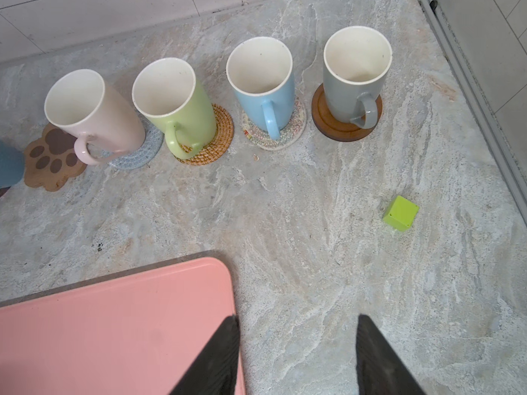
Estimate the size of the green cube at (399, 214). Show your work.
Real span ≈ 3.7 cm
Edges: (393, 226), (408, 200)
Apparent span = √((408 − 393)² + (226 − 200)²) = 30 px
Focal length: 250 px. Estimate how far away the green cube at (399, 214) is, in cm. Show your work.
Distance from the camera = focal length × real span ÷ apparent span = 250 × 3.7 ÷ 30 = 30.8 cm
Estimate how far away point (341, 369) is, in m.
0.30
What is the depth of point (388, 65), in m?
0.30
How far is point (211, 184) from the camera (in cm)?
39.1
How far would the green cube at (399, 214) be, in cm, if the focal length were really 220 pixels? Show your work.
Distance from the camera = focal length × real span ÷ apparent span = 220 × 3.7 ÷ 30 = 27.1 cm
